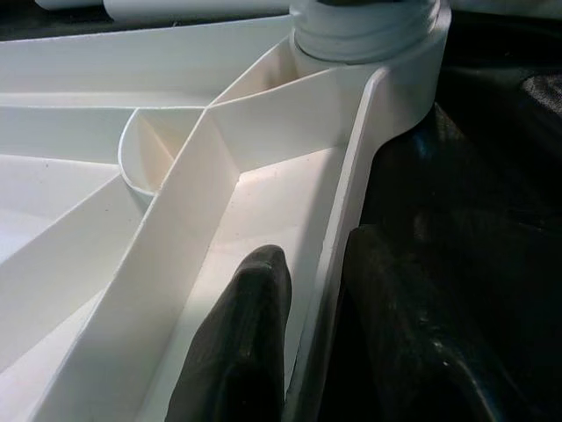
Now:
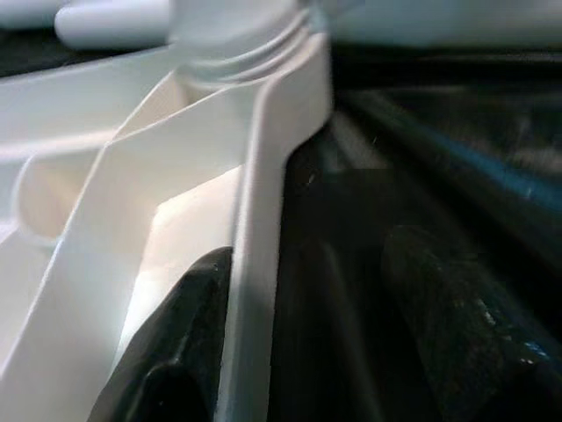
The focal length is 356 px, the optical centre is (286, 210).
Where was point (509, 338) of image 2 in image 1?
on the gripper
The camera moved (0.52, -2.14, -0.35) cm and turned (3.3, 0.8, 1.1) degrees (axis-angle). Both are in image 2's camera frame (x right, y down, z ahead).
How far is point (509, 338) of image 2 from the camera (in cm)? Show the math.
In image 1: it moves with the camera, so can't triangulate
Depth by eye ~ 5.7 cm
